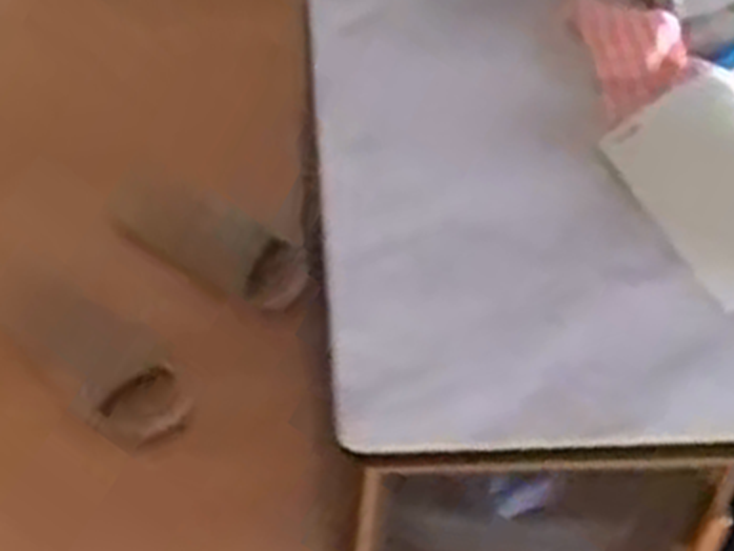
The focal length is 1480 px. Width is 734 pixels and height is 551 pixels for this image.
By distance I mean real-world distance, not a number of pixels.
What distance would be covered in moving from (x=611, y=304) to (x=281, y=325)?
558mm

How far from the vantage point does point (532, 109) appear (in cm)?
128.8

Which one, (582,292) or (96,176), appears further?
(96,176)

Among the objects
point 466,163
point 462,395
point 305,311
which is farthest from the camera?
point 305,311

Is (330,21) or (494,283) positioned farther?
(330,21)

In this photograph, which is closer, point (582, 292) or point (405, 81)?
point (582, 292)

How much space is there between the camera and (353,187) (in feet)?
3.943

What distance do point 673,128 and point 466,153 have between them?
0.176 meters

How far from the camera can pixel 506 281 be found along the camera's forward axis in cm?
116.3

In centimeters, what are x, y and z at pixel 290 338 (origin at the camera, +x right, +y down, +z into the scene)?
(-8.3, 6.8, 161.6)

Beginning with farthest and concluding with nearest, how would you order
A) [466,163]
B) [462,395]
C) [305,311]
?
[305,311] > [466,163] > [462,395]

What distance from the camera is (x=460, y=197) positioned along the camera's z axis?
1.209m

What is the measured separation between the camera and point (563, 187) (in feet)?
3.994

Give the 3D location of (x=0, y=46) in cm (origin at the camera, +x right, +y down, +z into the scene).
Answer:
(-48.0, -30.1, 198.6)

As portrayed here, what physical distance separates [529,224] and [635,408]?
0.633 ft

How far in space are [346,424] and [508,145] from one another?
0.323 meters

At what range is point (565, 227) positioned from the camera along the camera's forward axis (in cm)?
119.3

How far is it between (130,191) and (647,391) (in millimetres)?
901

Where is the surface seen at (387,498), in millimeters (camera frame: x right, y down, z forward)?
(18, 187, 1236)

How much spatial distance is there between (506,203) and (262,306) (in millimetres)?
495

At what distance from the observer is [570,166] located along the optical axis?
1234mm

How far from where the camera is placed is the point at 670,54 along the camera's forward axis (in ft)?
4.191

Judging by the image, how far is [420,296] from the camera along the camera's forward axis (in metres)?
1.149
